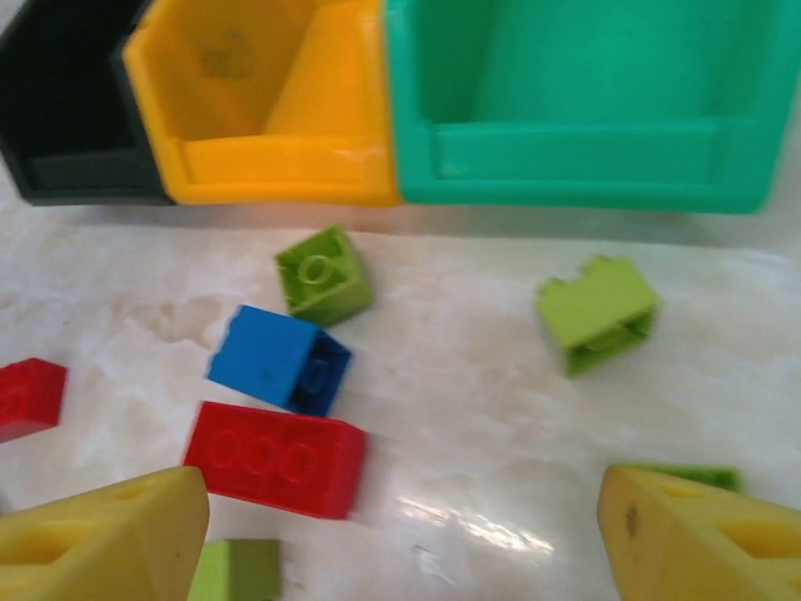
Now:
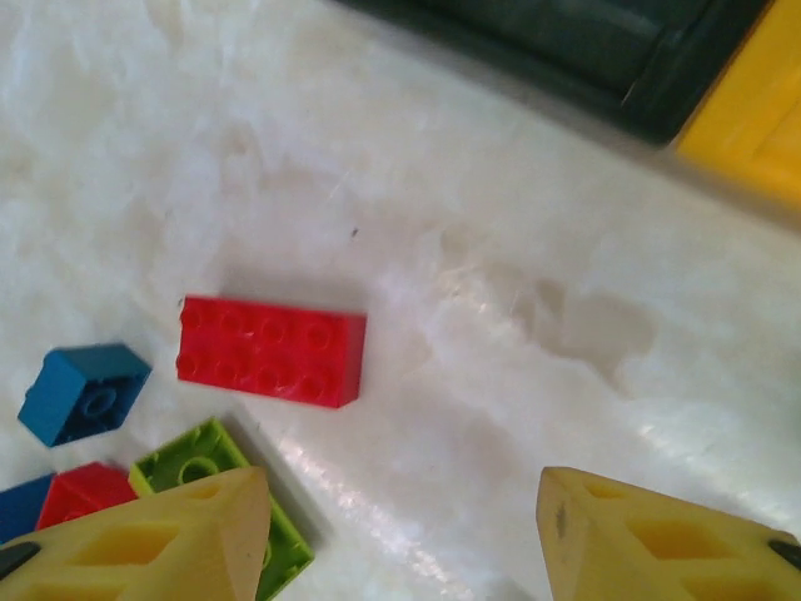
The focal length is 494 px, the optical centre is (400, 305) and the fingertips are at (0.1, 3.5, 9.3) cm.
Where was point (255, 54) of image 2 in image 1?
[23, 255]
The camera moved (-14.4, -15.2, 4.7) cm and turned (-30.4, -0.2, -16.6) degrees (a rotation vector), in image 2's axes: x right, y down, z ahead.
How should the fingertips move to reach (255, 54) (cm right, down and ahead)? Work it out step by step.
Same point in image 1: (23, 255)
Lens distortion: small
Corrected for the turn = (23, 255) rotated by (30.4, 0.2, 16.6) degrees = (-8, -210)
Shift in y = -210 - 54 = -264 px
Pixels from centre = -210 - 305 = -515 px
Depth = (focal length * move down - pixels from centre * move ahead) / shift = (494 * (-15.2) - (-515) * 4.7) / (-264) = (-7508.8 - (-2420.5)) / (-264) = -5088.3 / (-264) = 19.3 cm
Right of the camera = (x - centre x) * depth / focal length = (255 - 400) * 19.3 / 494 = -5.7 cm
Down from the camera = (y - centre y) * depth / focal length = (54 - 305) * 19.3 / 494 = -9.8 cm
From the fingertips = (right, down, depth) - fingertips = (-5.7, -9.8, 19.3) - (0.1, 3.5, 9.3) = (-5.8, -13.3, 10.0) cm
Between the fingers? no
